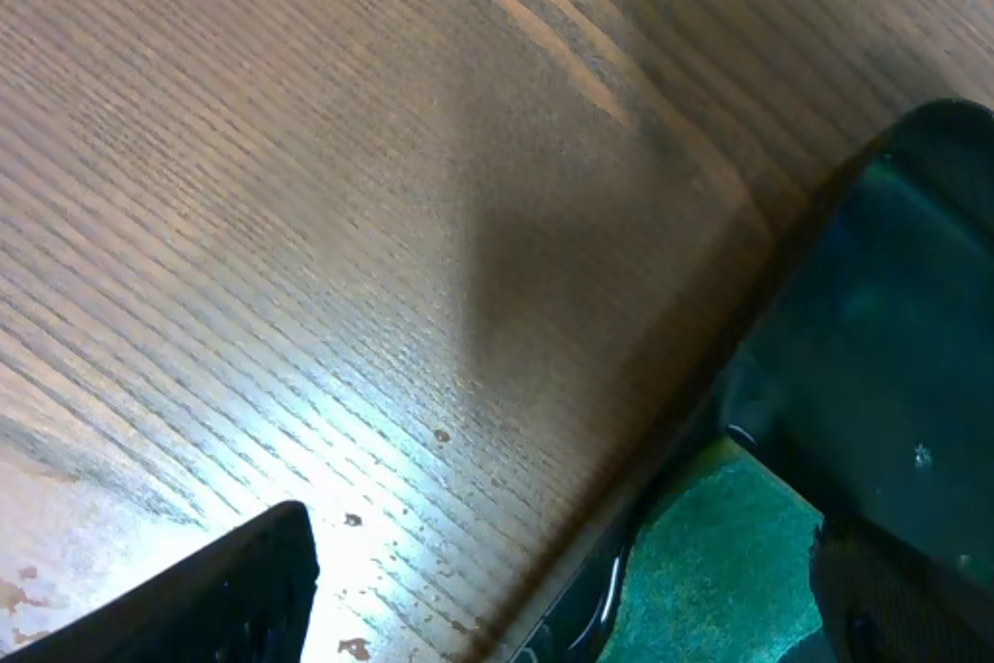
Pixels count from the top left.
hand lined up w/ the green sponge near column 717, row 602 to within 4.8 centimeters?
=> No
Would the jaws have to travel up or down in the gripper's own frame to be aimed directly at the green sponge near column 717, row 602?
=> Down
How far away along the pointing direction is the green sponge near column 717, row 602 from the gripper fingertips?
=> 57 millimeters
